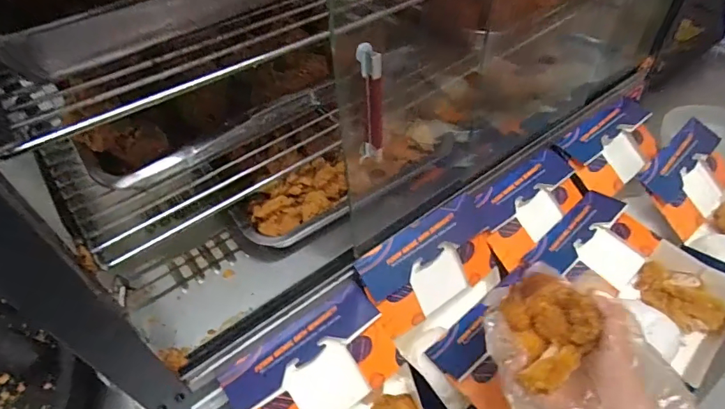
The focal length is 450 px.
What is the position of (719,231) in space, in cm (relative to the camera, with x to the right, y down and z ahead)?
(51.6, 3.8, 64.9)

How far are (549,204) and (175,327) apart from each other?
0.491 meters

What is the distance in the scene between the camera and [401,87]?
0.579 meters

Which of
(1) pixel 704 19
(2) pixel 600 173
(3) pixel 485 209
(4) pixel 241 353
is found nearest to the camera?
(4) pixel 241 353

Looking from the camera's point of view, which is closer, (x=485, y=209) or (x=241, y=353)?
(x=241, y=353)

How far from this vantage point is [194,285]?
510 mm

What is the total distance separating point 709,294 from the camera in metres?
0.563

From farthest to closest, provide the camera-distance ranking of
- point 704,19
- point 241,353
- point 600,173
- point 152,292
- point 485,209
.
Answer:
1. point 704,19
2. point 600,173
3. point 485,209
4. point 152,292
5. point 241,353

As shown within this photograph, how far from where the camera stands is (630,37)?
28.58 inches

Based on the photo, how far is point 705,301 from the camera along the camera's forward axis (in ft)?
1.851

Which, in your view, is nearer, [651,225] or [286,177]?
[286,177]

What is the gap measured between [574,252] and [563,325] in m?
0.245

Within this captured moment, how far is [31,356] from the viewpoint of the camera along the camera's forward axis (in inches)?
21.35

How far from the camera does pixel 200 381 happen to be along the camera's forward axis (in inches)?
17.26

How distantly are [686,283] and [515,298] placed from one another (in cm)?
34.3

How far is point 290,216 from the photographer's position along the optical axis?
52.6 cm

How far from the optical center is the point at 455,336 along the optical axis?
0.507 m

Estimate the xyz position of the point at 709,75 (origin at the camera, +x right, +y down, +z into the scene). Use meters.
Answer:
(0.754, -0.280, 0.977)

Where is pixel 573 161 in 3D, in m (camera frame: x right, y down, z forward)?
(0.303, -0.062, 0.647)

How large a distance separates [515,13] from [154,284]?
0.542 m

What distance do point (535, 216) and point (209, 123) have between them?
42.7 cm

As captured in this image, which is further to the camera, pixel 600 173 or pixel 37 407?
pixel 600 173

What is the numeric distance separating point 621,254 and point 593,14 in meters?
0.374
